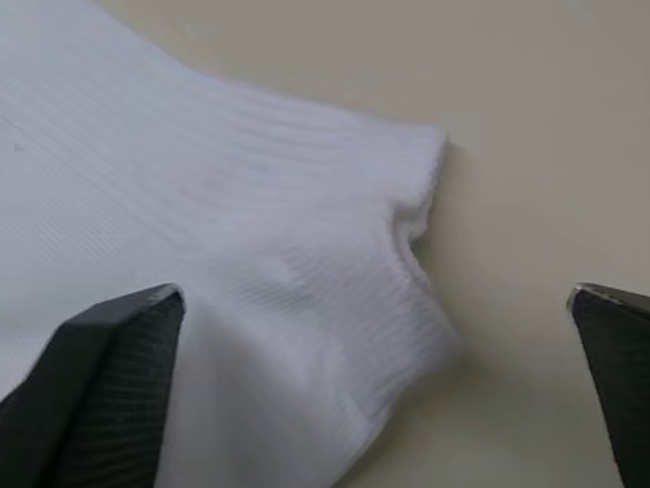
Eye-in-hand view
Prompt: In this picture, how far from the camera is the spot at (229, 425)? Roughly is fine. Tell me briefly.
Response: About 101 mm.

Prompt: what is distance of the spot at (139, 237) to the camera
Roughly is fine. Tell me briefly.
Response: Roughly 120 mm.

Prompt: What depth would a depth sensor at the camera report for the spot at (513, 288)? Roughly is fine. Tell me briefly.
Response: Estimated at 107 mm.

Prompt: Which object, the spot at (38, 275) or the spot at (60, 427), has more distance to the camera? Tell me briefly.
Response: Farther: the spot at (38, 275)

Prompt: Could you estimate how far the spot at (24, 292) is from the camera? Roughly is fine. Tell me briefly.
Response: Roughly 120 mm.

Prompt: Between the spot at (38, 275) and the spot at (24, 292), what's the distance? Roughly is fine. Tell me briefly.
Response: 4 mm

